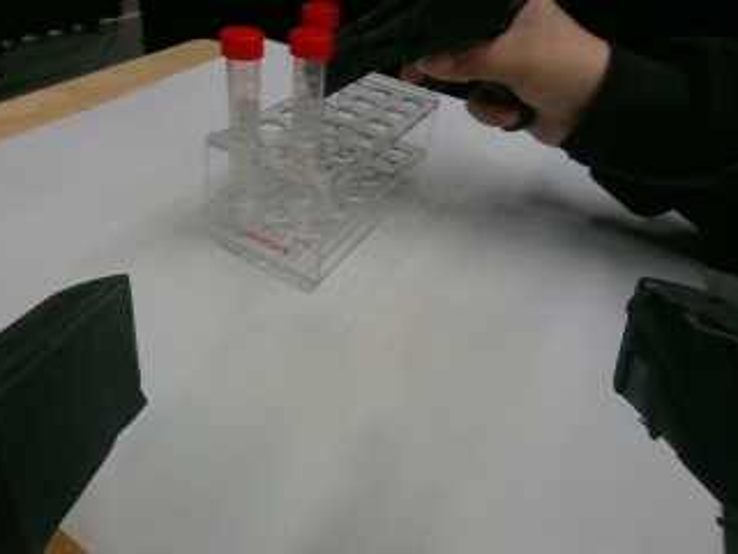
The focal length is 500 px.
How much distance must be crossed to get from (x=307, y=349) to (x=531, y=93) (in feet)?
0.649

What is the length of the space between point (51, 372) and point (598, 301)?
326 millimetres

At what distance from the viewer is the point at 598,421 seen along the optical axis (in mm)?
258

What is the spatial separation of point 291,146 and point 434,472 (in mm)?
182

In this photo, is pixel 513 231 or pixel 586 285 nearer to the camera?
pixel 586 285

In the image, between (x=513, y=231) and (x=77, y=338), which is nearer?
(x=77, y=338)

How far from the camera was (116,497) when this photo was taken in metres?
0.187

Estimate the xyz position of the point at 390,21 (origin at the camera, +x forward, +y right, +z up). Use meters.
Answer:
(0.281, 0.012, 0.143)

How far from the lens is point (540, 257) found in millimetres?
357

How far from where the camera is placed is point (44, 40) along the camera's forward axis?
6.501 ft

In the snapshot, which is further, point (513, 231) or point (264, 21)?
point (264, 21)

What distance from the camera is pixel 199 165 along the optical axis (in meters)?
0.376

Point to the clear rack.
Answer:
(319, 174)

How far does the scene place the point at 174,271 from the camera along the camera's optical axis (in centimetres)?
28.7

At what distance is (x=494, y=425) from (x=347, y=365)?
0.077 metres

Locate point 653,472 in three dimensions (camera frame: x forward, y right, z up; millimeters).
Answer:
(240, 131, -90)

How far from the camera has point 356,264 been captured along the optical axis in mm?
319

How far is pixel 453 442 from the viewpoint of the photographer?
235mm
